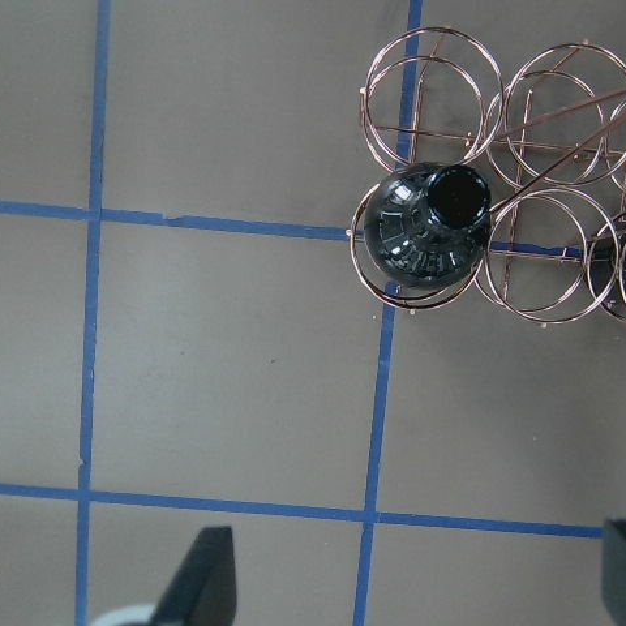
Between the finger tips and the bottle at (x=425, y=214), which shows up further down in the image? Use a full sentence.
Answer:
The finger tips are further down in the image.
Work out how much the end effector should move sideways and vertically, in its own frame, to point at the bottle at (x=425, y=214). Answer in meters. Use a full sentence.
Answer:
Move the gripper 0.011 metres to the right and 0.091 metres up.
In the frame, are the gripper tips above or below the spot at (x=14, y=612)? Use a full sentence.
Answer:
In the frame, the gripper tips are above the spot at (x=14, y=612).
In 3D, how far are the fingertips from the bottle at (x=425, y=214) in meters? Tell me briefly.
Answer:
0.134 metres.
